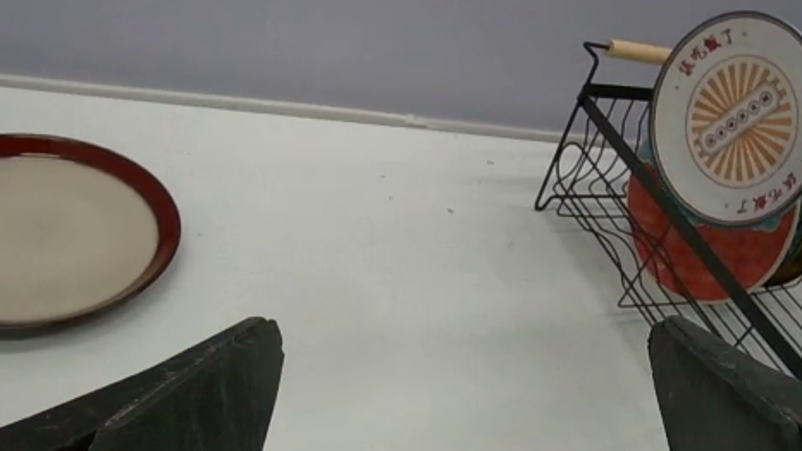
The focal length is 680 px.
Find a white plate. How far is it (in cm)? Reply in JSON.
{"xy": [737, 140], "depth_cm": 54.3}
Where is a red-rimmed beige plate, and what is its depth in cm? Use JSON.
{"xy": [57, 228], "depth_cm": 50.2}
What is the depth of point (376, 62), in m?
0.765
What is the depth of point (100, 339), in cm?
45.1
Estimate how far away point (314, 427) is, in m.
0.463
